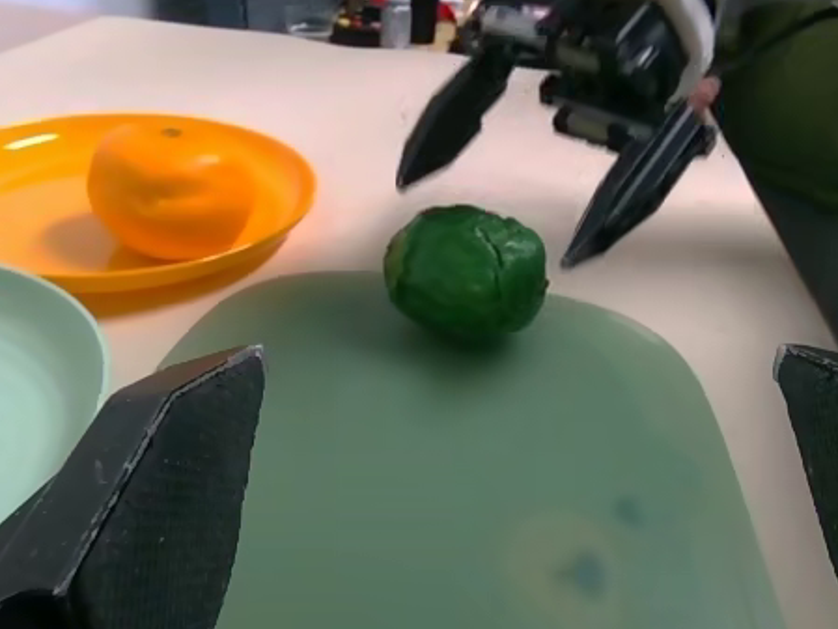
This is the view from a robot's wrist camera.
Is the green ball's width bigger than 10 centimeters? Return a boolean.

False

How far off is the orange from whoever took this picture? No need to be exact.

Looks like 31 centimeters.

